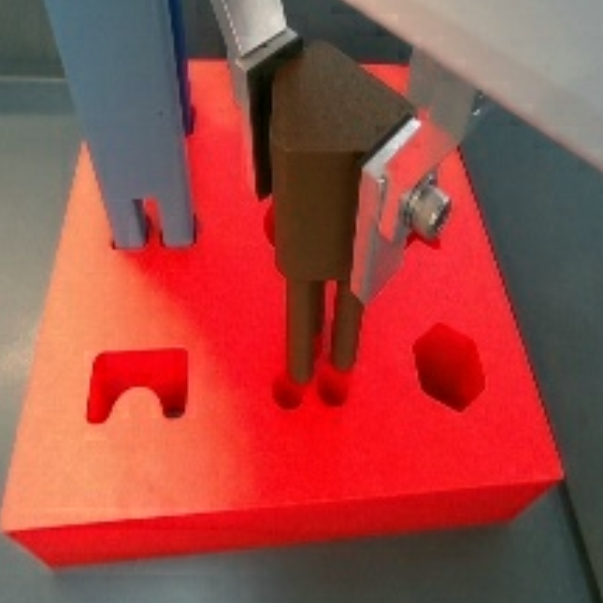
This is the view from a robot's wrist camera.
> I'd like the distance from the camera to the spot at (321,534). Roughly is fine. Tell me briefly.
About 21 centimeters from the camera.
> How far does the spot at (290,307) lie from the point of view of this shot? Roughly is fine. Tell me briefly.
17 centimeters or so.
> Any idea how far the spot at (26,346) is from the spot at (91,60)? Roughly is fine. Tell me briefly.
My estimate is 15 centimeters.
